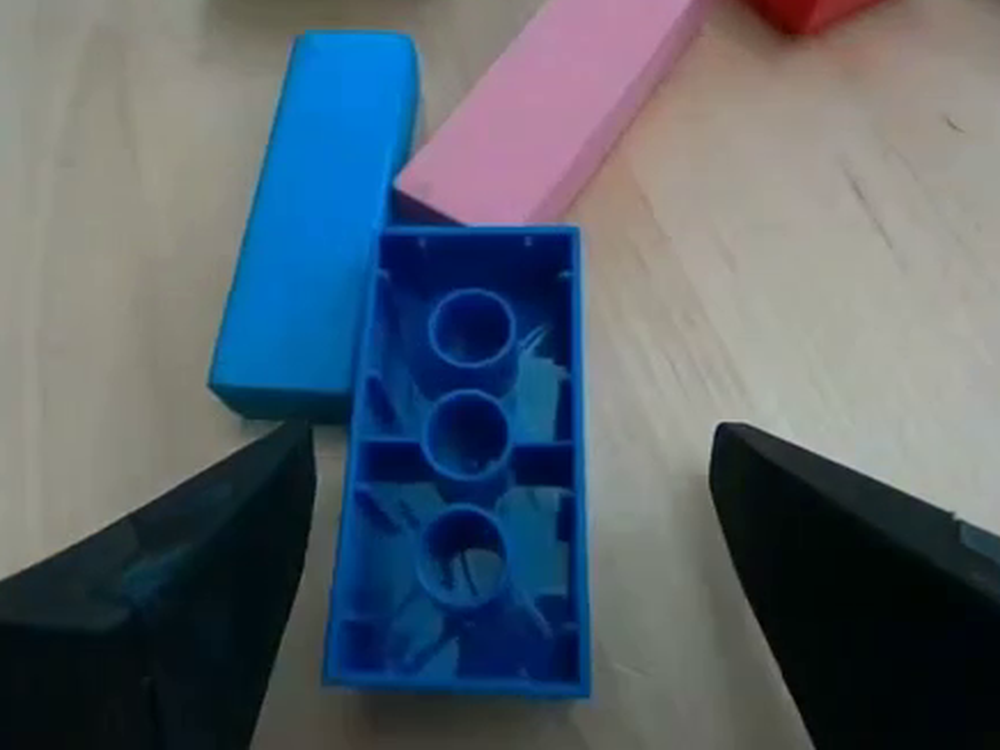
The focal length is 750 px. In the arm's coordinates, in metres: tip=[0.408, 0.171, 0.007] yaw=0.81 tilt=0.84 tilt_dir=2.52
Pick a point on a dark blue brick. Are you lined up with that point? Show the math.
Dark blue brick: at (464, 487)
Going straight down, the gripper lands at: (519, 462)
Offset right in the image ≈ -0.007 m
Offset up in the image ≈ -0.007 m
Image right, in the arm's axes = (cos(yaw), sin(yaw)) = (cos(0.81), sin(0.81)) = (0.689, 0.724)
Image up, in the arm's axes = (-sin(yaw), cos(yaw)) = (-0.724, 0.689)
Move = offset right * image right + offset up * image up = -0.007 * (0.689, 0.724) + (-0.007) * (-0.724, 0.689) = (0.000, -0.010) m
New position = tip + move = (0.408, 0.171) + (0.000, -0.010) = (0.408, 0.161) m
Length of the move = sqrt(0.000^2 + (-0.010)^2) = 0.010 m
Lined up (within 0.02 m)? 0.010 < 0.02, so yes
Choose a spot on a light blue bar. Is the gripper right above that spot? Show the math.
Light blue bar: at (313, 214)
Going straight down, the gripper lands at: (519, 462)
Offset right in the image ≈ -0.033 m
Offset up in the image ≈ 0.042 m
Image right, in the arm's axes = (cos(yaw), sin(yaw)) = (cos(0.81), sin(0.81)) = (0.689, 0.724)
Image up, in the arm's axes = (-sin(yaw), cos(yaw)) = (-0.724, 0.689)
Move = offset right * image right + offset up * image up = -0.033 * (0.689, 0.724) + 0.042 * (-0.724, 0.689) = (-0.053, 0.005) m
New position = tip + move = (0.408, 0.171) + (-0.053, 0.005) = (0.355, 0.176) m
Length of the move = sqrt((-0.053)^2 + 0.005^2) = 0.053 m
Lined up (within 0.02 m)? 0.053 >= 0.02, so no
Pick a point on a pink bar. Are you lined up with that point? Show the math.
Pink bar: at (556, 83)
Going straight down, the gripper lands at: (519, 462)
Offset right in the image ≈ 0.009 m
Offset up in the image ≈ 0.068 m
Image right, in the arm's axes = (cos(yaw), sin(yaw)) = (cos(0.81), sin(0.81)) = (0.689, 0.724)
Image up, in the arm's axes = (-sin(yaw), cos(yaw)) = (-0.724, 0.689)
Move = offset right * image right + offset up * image up = 0.009 * (0.689, 0.724) + 0.068 * (-0.724, 0.689) = (-0.043, 0.053) m
New position = tip + move = (0.408, 0.171) + (-0.043, 0.053) = (0.365, 0.224) m
Length of the move = sqrt((-0.043)^2 + 0.053^2) = 0.068 m
Lined up (within 0.02 m)? 0.068 >= 0.02, so no
